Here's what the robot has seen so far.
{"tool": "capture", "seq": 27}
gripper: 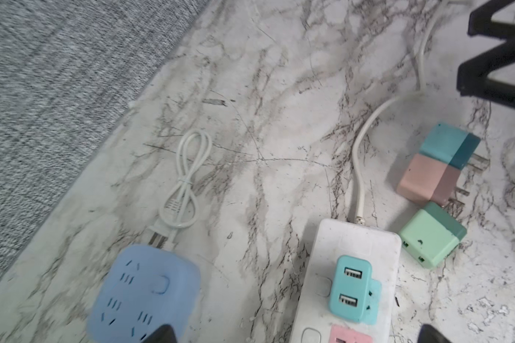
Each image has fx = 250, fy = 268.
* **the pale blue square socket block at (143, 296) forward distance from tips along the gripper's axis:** 4.4 in
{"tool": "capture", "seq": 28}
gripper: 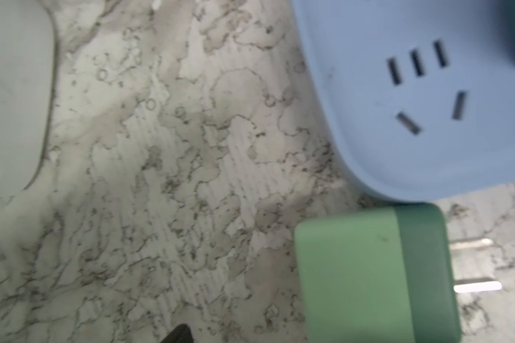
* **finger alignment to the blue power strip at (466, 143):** right 2.3 in, up 2.6 in
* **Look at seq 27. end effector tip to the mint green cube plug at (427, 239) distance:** 6.8 in
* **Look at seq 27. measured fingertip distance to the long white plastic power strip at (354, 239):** 5.6 in
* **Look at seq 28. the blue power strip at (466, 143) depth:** 3.2 in
